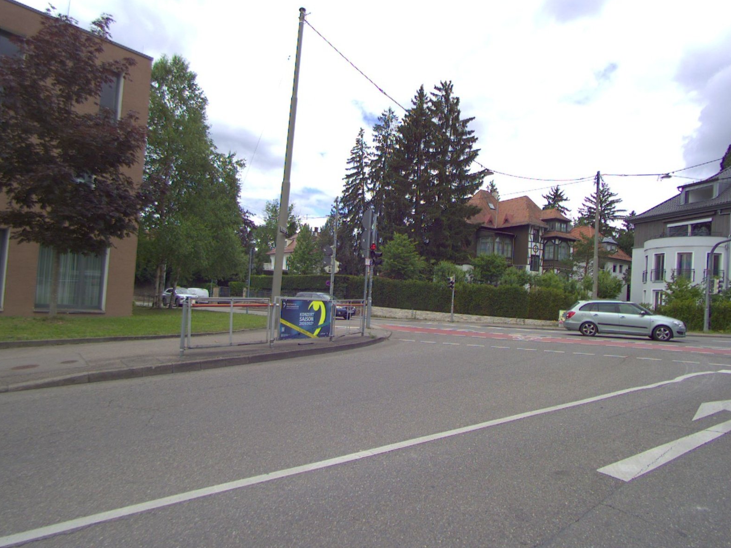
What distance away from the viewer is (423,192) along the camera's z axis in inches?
1830

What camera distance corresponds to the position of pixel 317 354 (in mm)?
10239

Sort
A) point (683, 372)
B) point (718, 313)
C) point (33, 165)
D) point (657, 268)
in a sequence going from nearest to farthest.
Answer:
point (683, 372), point (33, 165), point (718, 313), point (657, 268)

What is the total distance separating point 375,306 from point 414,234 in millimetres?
11231

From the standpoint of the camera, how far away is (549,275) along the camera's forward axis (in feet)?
149

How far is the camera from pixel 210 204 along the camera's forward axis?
22.4 meters

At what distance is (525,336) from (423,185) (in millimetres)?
33197

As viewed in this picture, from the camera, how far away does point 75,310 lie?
1621 centimetres

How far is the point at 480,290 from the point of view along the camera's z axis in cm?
3426

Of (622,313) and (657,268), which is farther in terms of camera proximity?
(657,268)

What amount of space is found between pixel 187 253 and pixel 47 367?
518 inches

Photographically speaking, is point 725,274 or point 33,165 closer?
point 33,165

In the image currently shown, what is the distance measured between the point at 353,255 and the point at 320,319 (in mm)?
51982

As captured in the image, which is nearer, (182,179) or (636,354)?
(636,354)

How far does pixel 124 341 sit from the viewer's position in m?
10.1

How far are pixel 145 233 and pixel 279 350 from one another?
50.3ft

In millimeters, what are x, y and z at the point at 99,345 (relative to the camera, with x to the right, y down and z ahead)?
(-5672, 1463, 9483)

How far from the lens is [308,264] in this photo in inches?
2487

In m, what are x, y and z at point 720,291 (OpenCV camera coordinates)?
(26.60, 1.26, 35.19)

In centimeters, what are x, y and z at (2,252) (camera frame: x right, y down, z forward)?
(-1227, -71, 1492)

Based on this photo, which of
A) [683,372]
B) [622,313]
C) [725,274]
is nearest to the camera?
[683,372]

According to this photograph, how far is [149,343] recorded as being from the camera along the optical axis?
32.4 ft

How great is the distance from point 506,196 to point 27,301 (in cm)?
6058
